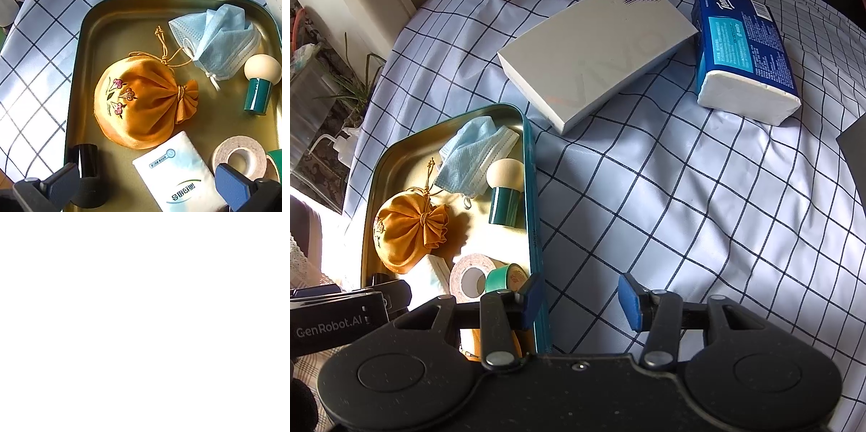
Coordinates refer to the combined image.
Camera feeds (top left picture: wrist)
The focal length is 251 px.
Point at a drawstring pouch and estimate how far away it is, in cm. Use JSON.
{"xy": [140, 102], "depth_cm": 19.6}
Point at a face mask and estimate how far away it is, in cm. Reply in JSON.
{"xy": [217, 38], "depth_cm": 21.6}
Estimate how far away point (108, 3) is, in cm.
24.8
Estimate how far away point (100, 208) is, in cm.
21.7
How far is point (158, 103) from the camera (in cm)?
20.4
